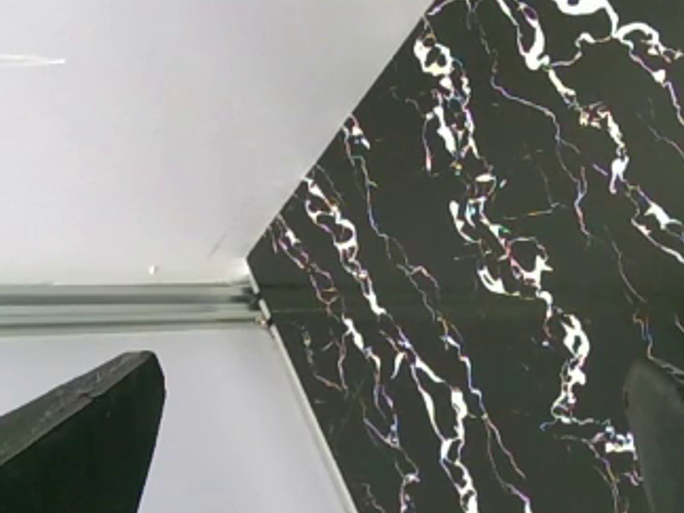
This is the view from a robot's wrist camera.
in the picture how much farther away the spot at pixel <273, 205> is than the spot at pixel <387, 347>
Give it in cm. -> 10.0
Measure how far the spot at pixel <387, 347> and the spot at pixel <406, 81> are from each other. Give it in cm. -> 20.0
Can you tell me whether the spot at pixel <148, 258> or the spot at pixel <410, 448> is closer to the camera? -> spot at pixel <410, 448>
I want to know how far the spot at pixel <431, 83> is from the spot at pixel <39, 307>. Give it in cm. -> 34.9
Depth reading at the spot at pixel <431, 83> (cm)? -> 59.3
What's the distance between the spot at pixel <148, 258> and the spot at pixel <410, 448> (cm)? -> 27.4
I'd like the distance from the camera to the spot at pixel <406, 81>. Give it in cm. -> 61.4
